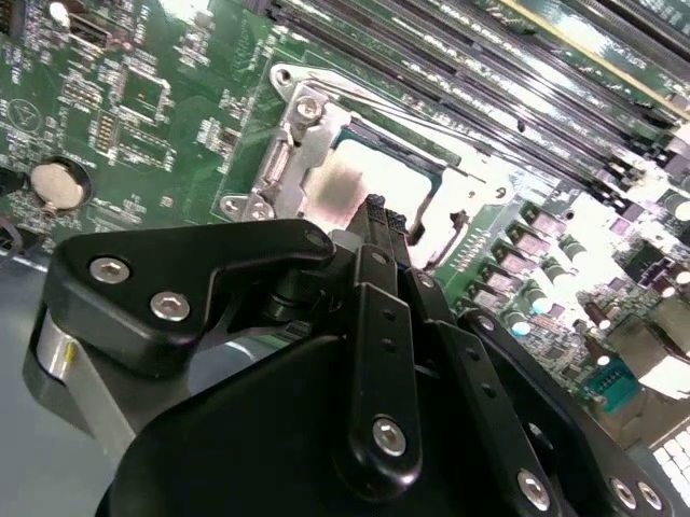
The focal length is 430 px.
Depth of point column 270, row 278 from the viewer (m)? 0.103 metres
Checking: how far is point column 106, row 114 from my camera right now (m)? 0.162 metres
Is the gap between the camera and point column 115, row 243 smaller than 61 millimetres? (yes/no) No
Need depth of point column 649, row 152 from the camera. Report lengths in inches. 5.8 inches
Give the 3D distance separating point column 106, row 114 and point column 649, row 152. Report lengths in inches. 7.8 inches
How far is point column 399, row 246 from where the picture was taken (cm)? 13.9 centimetres
